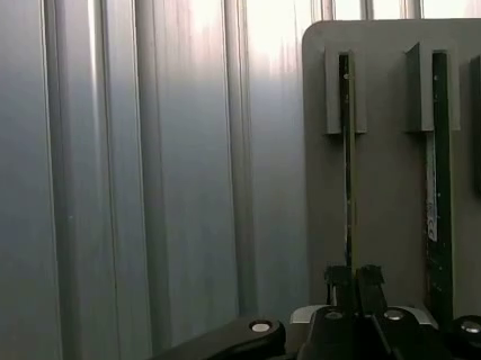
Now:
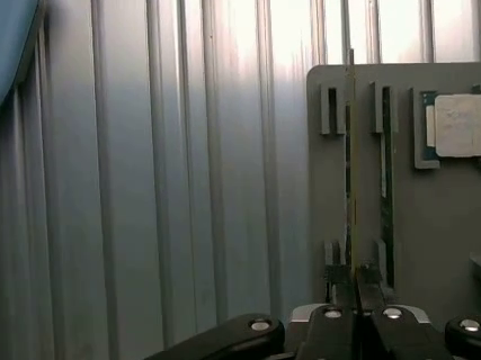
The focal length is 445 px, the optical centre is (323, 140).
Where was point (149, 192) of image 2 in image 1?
[46, 232]
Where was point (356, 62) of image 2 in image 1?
[382, 18]
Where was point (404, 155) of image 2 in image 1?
[464, 170]
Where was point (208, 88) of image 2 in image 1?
[144, 64]
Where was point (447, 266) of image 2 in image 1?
out of view
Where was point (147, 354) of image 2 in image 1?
out of view
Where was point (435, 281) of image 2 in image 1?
out of view
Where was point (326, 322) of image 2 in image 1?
on the gripper
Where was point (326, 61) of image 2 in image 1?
[333, 17]
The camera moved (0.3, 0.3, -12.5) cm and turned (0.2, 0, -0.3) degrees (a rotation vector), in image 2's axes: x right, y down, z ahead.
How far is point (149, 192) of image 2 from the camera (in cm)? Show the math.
In image 1: (46, 232)
Lens distortion: small
With the camera's turn undone = (46, 232) rotated by (-0.2, 0, 0.3) degrees = (45, 232)
Shift in x = 45 − 149 = -104 px
Pixels from centre = 45 − 323 = -278 px
Depth = (focal length × move right − pixels from centre × move ahead) / shift = (445 × 0.3 − (-278) × (-12.5)) / (-104) = (133.5 − 3475) / (-104) = -3341.5 / (-104) = 32.1 cm
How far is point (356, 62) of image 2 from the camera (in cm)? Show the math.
In image 1: (382, 18)
Lens distortion: small
With the camera's turn undone = (382, 18) rotated by (-0.2, 0, 0.3) degrees = (383, 20)
Shift in y = 20 − 62 = -42 px
Pixels from centre = 20 − 140 = -120 px
Depth = (focal length × move down − pixels from centre × move ahead) / shift = (445 × 0.3 − (-120) × (-12.5)) / (-42) = (133.5 − 1500) / (-42) = -1366.5 / (-42) = 32.5 cm
